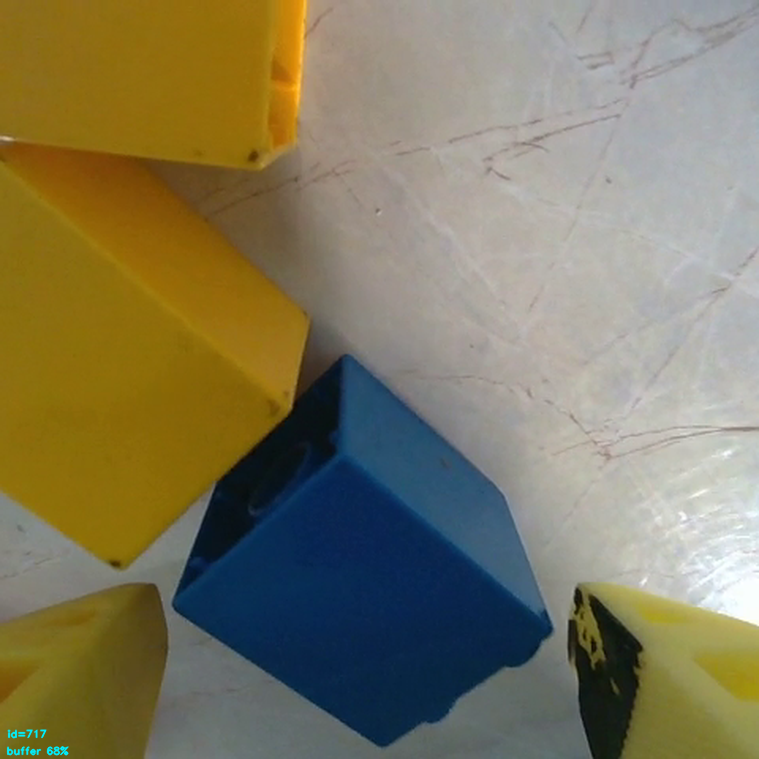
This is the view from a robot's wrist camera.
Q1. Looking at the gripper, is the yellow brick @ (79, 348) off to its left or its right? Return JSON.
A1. {"estimate": "left"}

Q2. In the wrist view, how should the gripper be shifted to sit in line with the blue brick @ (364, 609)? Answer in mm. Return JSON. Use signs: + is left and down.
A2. {"left_mm": 0, "down_mm": -12}

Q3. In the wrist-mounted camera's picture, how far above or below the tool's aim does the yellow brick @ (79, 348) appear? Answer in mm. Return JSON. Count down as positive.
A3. {"down_mm": -47}

